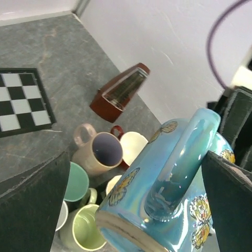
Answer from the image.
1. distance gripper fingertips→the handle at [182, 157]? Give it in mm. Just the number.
33
